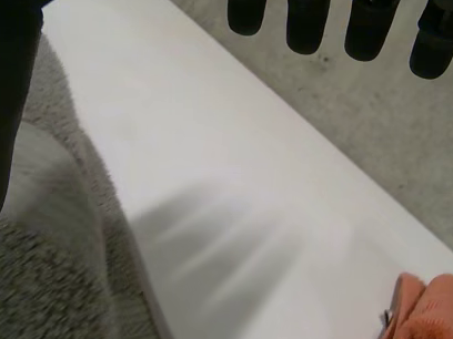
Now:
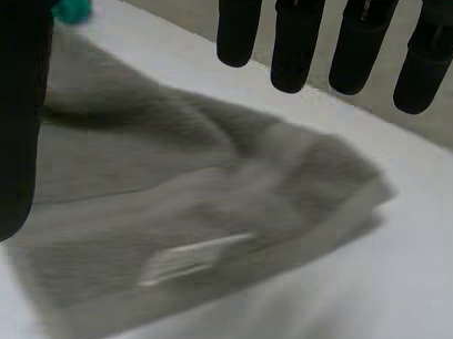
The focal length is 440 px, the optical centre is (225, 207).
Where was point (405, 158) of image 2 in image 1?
[230, 91]
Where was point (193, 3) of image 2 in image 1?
out of view
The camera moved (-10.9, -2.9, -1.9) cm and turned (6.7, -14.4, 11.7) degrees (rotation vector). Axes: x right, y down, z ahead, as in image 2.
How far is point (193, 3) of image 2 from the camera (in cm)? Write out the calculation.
Match in image 1: out of view, so can't triangulate
Depth ≈ 77.3 cm
